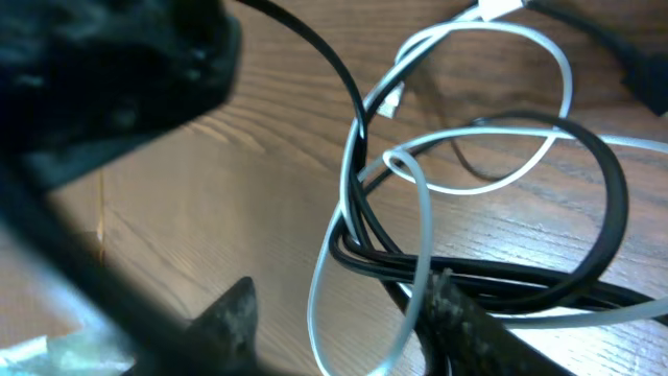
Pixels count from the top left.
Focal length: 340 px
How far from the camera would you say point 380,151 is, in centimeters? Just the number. 22.6
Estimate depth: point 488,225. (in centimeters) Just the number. 18.3
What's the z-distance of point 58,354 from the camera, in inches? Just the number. 27.5
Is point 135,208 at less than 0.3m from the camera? no
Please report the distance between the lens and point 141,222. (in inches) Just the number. 21.4
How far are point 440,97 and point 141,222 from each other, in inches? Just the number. 20.5
